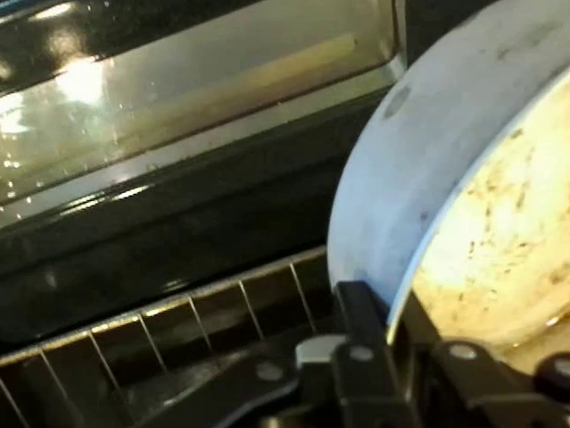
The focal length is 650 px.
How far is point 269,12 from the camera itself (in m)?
0.507

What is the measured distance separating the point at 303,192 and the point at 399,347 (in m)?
0.482

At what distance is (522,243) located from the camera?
0.230 metres

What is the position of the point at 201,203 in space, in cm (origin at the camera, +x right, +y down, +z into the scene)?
(-7.8, -1.0, 60.2)

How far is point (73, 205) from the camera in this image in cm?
56.9

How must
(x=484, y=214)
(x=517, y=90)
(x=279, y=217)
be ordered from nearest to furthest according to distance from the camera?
(x=517, y=90) → (x=484, y=214) → (x=279, y=217)

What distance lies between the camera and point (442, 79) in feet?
0.537

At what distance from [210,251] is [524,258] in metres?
0.459

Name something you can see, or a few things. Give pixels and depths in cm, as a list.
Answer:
- lowered oven door (183,225): 62.1 cm

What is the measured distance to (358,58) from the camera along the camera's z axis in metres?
0.549

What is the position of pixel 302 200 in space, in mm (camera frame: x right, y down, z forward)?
(17, -13, 635)

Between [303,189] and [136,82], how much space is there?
0.613 feet

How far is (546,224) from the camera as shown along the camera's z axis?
22.9 centimetres

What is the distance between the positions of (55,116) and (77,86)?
0.109 ft

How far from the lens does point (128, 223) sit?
1.967 ft

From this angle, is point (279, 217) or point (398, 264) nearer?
point (398, 264)

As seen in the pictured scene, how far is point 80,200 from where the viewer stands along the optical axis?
1.866 ft
